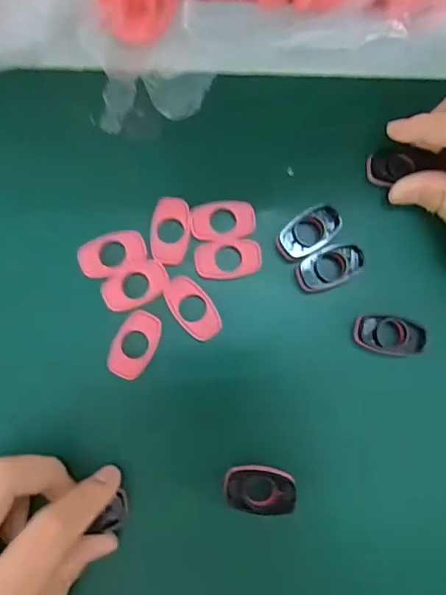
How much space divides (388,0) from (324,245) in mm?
127

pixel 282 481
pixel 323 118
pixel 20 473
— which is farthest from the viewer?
pixel 323 118

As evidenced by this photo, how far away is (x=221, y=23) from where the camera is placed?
0.21 metres

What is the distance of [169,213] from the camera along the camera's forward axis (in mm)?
218

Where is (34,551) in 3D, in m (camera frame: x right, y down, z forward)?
(-0.069, 0.093, 0.161)

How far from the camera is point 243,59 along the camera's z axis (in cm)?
21.5

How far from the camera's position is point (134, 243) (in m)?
0.22

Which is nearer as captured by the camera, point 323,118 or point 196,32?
point 196,32

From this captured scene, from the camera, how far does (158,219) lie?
0.22 m

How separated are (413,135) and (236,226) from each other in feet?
0.30

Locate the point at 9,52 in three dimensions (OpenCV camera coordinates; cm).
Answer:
(-9.0, -10.3, 18.6)

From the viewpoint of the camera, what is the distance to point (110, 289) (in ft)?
0.69

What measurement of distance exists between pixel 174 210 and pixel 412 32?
0.15 metres

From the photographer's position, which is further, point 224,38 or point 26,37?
point 224,38

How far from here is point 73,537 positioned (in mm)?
170

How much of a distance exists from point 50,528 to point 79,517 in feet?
0.04

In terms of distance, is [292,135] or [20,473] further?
[292,135]

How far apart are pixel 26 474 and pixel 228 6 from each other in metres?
0.24

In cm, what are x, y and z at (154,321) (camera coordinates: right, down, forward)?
(-3.3, 1.2, 21.4)

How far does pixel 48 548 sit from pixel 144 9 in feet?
0.81

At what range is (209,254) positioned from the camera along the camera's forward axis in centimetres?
21.6

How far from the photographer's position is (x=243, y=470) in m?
0.21

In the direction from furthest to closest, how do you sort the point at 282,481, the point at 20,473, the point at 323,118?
the point at 323,118, the point at 282,481, the point at 20,473
